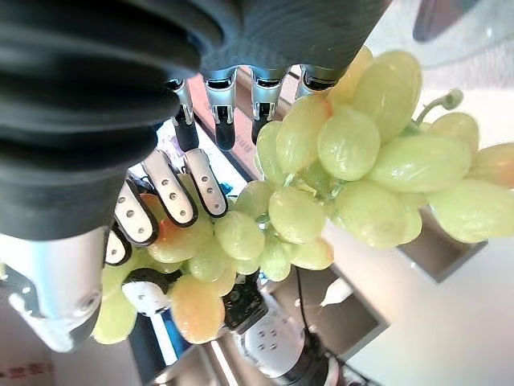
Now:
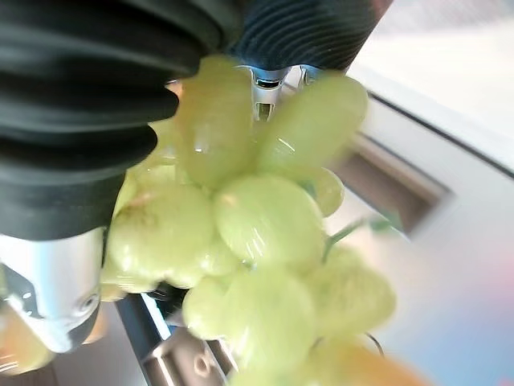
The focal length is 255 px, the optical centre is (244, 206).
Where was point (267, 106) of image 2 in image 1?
on the gripper
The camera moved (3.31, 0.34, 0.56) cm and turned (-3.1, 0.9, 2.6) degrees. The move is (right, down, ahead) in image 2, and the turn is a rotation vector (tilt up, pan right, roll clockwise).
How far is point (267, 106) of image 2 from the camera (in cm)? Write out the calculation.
In image 1: it moves with the camera, so can't triangulate
Depth by eye: about 12.2 cm
